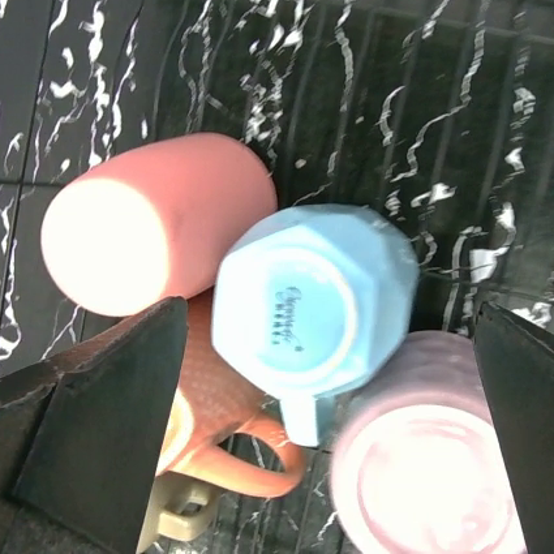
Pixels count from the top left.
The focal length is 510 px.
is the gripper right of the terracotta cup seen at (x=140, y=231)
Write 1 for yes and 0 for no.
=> 1
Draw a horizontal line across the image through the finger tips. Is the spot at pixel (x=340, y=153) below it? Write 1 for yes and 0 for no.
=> 0
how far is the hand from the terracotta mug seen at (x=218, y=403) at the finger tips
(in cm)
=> around 9 centimeters
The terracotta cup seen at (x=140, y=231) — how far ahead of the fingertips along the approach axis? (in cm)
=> around 4 centimeters
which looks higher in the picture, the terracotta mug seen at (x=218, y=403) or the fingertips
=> the fingertips
